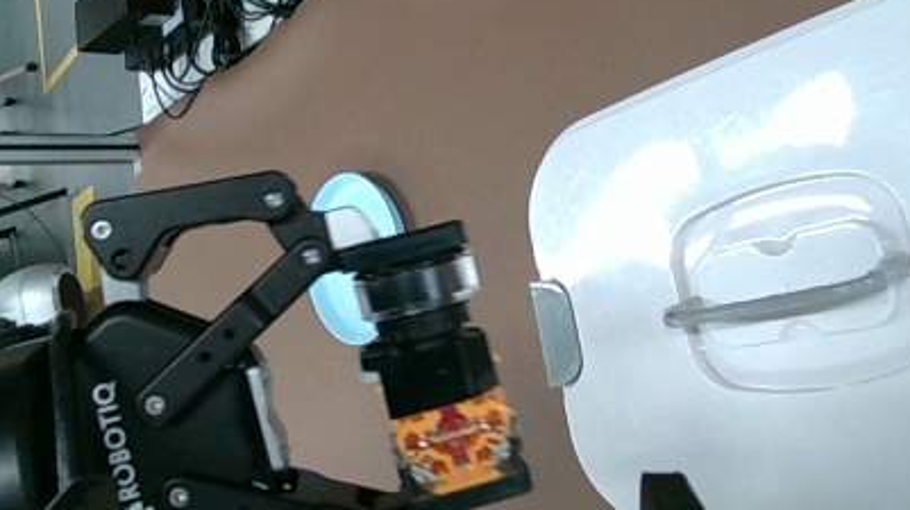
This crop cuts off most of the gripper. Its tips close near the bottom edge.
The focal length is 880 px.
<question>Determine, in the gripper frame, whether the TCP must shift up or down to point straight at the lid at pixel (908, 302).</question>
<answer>down</answer>
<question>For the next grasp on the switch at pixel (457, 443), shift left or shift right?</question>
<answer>right</answer>
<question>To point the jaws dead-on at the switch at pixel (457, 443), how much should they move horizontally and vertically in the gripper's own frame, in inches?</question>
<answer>right: 0.7 in, down: 1.0 in</answer>
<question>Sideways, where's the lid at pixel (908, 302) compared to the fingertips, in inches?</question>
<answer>right: 8.5 in</answer>
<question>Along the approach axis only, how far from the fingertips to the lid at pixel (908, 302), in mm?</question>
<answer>212 mm</answer>
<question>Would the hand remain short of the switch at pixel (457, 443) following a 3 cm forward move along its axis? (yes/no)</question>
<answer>yes</answer>
